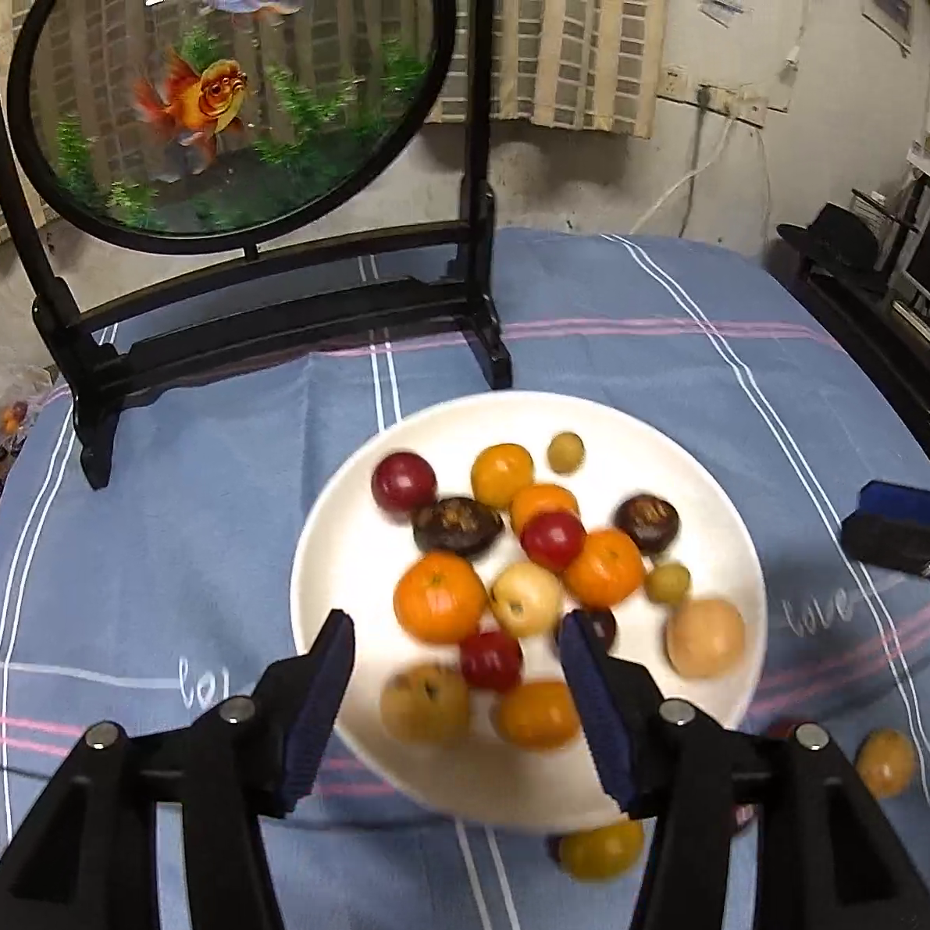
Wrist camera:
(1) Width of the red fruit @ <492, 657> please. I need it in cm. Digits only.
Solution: 3
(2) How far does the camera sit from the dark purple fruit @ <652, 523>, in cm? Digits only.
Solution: 26
